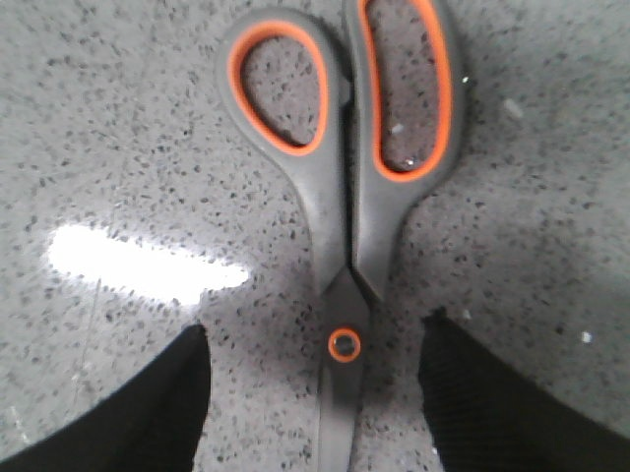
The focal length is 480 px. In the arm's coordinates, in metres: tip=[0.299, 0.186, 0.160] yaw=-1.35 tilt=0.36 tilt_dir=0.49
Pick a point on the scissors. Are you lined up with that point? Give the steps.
Scissors: at (352, 248)
Spot straight below the gripper: (332, 320)
Error right in the image ≈ 0.007 m
Error up in the image ≈ 0.024 m
Image right, in the arm's axes = (cos(yaw), sin(yaw)) = (cos(-1.35), sin(-1.35)) = (0.219, -0.976)
Image up, in the arm's axes = (-sin(yaw), cos(yaw)) = (0.976, 0.219)
Move = error right × image right + error up × image up = 0.007 × (0.219, -0.976) + 0.024 × (0.976, 0.219) = (0.025, -0.002) m
Target = tip + move = (0.299, 0.186) + (0.025, -0.002) = (0.324, 0.184) m
Length of the move = √(0.025² + (-0.002)²) = 0.025 m
Lined up (within 0.02 m)? 0.025 ≥ 0.02, so no
